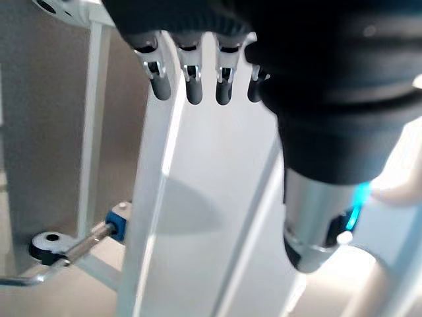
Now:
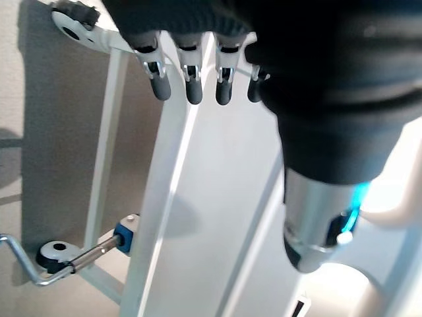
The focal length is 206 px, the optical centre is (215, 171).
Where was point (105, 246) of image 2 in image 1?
[99, 236]
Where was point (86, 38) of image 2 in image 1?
[63, 11]
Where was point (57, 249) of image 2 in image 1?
[49, 240]
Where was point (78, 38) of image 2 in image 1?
[55, 12]
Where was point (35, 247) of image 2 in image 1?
[27, 238]
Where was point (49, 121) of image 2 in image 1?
[29, 106]
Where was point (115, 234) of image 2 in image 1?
[108, 222]
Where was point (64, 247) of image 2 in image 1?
[56, 237]
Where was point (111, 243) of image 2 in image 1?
[104, 232]
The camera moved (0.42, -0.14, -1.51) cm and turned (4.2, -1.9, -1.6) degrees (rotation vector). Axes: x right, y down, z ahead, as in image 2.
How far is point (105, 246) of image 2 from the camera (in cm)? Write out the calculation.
Match in image 1: (99, 236)
Lens distortion: small
With the camera's turn undone = (99, 236) rotated by (-4.2, 1.9, 1.6) degrees = (103, 248)
Parallax in x = 103 - 105 = -2 px, too small to triangulate
Depth by eye ≈ 37.2 cm
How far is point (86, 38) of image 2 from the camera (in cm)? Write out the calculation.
Match in image 1: (63, 11)
Lens distortion: small
With the camera's turn undone = (63, 11) rotated by (-4.2, 1.9, 1.6) degrees = (85, 33)
Parallax in y = 33 - 38 = -5 px, too small to triangulate
Depth by eye ≈ 43.0 cm
